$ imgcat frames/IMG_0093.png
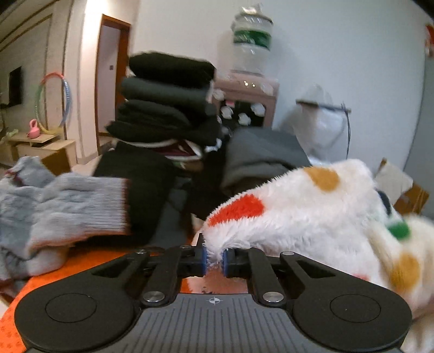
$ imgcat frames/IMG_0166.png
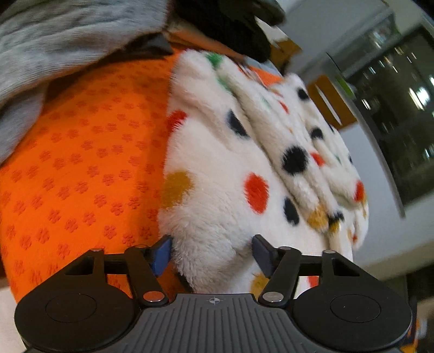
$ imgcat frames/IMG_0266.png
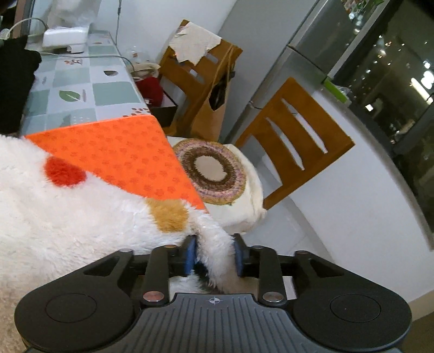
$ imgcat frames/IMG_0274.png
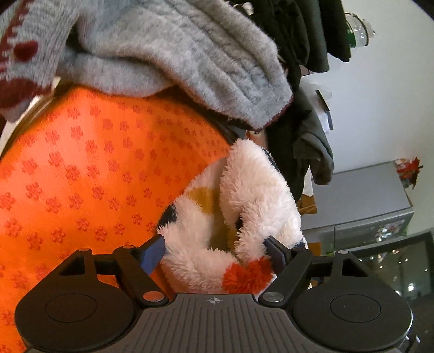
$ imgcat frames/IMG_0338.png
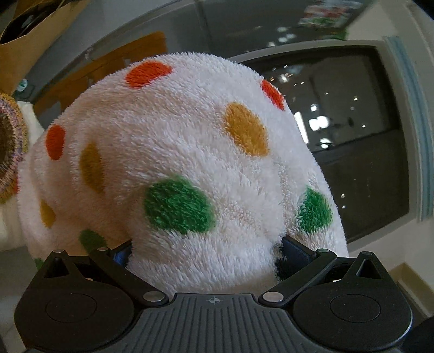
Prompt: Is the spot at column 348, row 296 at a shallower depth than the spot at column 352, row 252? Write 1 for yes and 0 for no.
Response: 1

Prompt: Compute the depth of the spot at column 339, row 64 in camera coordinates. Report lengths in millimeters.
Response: About 995 millimetres.

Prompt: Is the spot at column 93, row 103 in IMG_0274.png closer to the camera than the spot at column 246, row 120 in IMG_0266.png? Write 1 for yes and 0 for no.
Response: 1

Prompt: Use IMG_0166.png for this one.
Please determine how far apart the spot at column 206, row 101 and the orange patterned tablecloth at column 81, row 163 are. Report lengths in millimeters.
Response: About 138 millimetres.

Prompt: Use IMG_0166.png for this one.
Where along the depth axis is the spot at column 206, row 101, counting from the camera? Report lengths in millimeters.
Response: About 197 millimetres.

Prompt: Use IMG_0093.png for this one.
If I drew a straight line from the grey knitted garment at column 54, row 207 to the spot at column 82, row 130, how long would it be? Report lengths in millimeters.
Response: About 2557 millimetres.

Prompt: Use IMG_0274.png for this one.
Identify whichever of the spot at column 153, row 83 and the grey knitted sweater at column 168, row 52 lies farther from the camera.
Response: The spot at column 153, row 83.

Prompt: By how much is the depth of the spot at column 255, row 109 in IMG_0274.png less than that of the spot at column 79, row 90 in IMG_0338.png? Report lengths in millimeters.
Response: 149 millimetres.

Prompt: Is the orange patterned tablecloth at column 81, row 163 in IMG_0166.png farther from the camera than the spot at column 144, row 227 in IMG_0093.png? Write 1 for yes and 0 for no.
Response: 0

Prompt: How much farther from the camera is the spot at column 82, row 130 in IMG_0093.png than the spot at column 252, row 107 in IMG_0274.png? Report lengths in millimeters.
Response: 1934 millimetres.

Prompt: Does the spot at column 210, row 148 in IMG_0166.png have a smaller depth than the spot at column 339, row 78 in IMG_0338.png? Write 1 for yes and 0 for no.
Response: 1

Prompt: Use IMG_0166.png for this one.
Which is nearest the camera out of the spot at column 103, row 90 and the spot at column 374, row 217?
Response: The spot at column 103, row 90.

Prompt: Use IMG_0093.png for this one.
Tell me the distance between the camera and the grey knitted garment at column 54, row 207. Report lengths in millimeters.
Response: About 239 millimetres.

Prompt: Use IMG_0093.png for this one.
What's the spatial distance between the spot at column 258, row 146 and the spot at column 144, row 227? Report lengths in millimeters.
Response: About 223 millimetres.

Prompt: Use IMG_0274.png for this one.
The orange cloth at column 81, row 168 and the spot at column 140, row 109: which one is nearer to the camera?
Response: The orange cloth at column 81, row 168.

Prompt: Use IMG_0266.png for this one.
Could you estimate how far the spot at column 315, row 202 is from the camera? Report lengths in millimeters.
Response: About 1487 millimetres.

